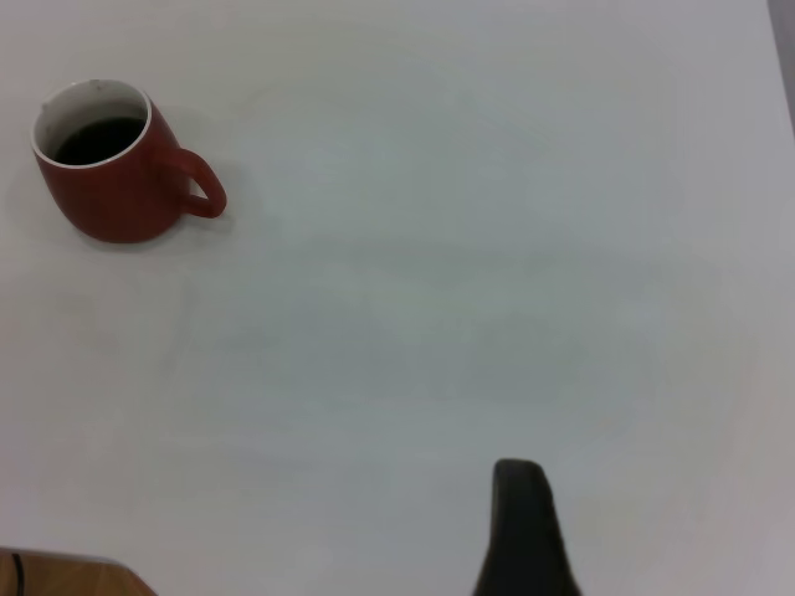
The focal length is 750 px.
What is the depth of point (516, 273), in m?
0.559
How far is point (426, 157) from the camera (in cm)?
61.1
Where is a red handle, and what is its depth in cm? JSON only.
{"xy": [183, 160], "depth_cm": 51.6}
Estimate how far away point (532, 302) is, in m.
0.548
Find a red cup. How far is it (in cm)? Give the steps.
Location: (126, 198)
Edges: (66, 216), (167, 126)
Size in pixels = sqrt((167 - 66)^2 + (216 - 126)^2) = 135 px
True size ≈ 10.1 cm
Depth = focal length * true size / size in pixels = 750 * 10.1 / 135 = 56.1 cm
